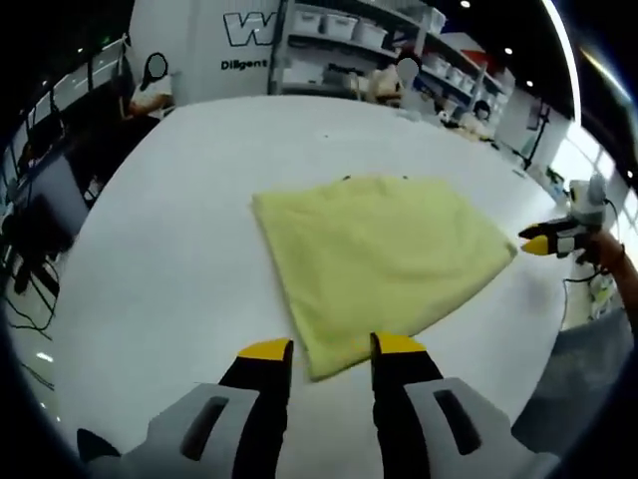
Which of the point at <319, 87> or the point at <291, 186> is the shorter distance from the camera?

The point at <291, 186>.

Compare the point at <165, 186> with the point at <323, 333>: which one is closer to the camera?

The point at <323, 333>.

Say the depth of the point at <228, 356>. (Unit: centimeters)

Around 12.8 centimeters.

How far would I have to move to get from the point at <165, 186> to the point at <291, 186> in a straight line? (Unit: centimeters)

Around 19.8 centimeters.

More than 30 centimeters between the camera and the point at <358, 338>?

No.

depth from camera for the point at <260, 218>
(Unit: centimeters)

Around 22.6 centimeters.

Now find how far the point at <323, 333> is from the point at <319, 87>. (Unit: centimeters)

Around 216.6 centimeters.

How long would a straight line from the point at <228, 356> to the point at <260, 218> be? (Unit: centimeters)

Around 14.7 centimeters.

